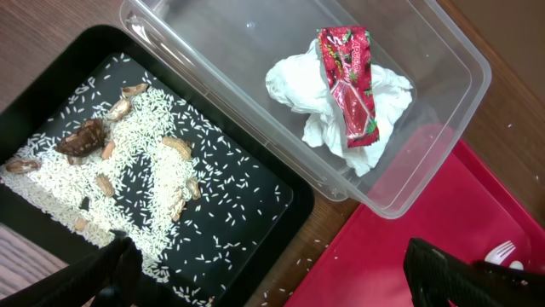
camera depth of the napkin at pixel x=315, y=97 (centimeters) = 29
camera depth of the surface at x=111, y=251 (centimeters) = 8
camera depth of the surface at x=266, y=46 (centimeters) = 32
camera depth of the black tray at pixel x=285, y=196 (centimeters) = 32
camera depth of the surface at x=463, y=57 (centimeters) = 27
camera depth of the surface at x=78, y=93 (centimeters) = 27
